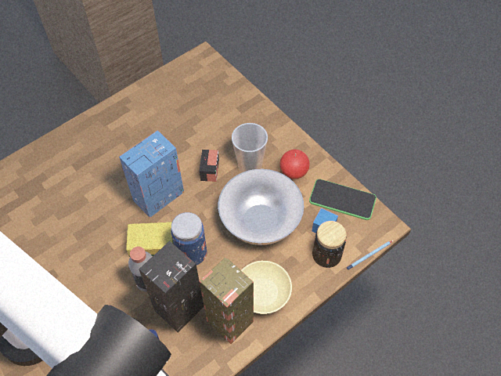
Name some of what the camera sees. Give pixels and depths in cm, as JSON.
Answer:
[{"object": "bowl", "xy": [261, 206], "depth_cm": 140.7}]

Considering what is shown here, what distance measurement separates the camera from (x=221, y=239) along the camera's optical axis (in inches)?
53.84

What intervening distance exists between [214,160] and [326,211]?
0.286 meters

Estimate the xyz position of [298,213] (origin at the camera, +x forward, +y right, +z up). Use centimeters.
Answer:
(134.8, 10.6, -5.6)

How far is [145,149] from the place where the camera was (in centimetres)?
128.0

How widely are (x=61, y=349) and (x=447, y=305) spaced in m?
1.902

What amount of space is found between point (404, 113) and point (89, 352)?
234.3 cm

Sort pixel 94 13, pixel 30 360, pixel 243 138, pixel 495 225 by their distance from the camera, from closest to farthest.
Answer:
pixel 30 360 < pixel 243 138 < pixel 94 13 < pixel 495 225

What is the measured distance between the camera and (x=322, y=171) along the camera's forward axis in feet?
4.798

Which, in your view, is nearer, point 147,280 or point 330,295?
point 147,280

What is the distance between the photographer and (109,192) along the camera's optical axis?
143.4 cm

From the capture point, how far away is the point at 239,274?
3.601 ft

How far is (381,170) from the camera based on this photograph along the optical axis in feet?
8.414

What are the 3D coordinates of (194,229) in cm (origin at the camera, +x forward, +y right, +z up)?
(123.3, -11.2, -8.4)

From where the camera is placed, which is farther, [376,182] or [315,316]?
[376,182]

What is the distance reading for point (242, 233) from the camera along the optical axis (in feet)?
4.466

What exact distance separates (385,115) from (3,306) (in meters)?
2.310

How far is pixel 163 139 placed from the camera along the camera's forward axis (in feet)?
4.241
